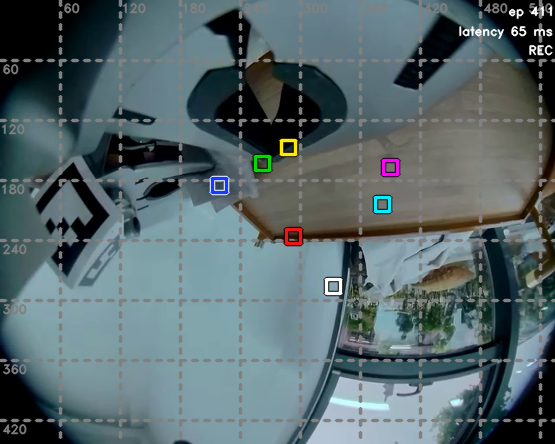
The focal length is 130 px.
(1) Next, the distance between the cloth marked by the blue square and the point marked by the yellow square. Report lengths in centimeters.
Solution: 11
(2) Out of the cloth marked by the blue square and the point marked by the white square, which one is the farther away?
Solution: point marked by the white square
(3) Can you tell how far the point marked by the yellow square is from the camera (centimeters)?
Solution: 8
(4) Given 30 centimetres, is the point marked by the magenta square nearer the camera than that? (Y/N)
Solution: Y
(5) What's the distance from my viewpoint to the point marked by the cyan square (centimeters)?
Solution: 16
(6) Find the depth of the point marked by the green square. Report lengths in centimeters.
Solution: 17
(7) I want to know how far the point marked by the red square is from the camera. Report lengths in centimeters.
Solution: 30
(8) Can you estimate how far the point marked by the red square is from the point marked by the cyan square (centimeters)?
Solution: 19
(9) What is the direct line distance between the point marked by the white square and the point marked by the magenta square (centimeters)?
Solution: 50
